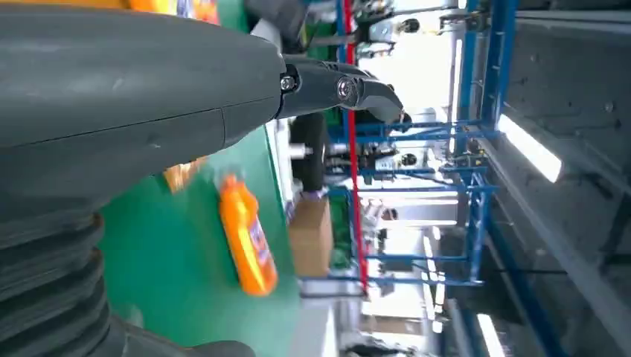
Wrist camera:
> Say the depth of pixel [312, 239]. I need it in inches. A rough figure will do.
43 in
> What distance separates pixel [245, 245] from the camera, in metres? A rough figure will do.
0.64 m
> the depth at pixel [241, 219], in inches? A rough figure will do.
25 in
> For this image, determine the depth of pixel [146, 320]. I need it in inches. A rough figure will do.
17 in
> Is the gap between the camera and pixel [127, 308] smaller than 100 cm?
yes
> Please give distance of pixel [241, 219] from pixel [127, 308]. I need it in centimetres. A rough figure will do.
25 cm
